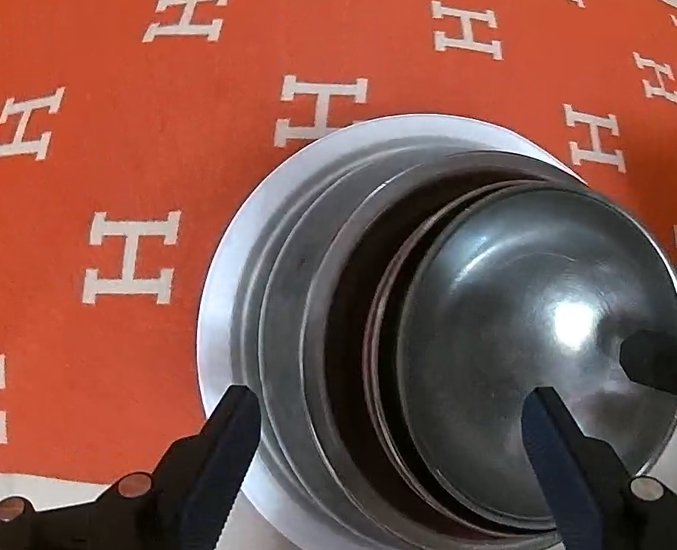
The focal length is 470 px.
Please report the distance between the lens and the orange cloth @ (86,104). Don't guess: give skip if it isn't shown.

Approximately 0.218 meters

Can you see the wide steel plate?

Yes

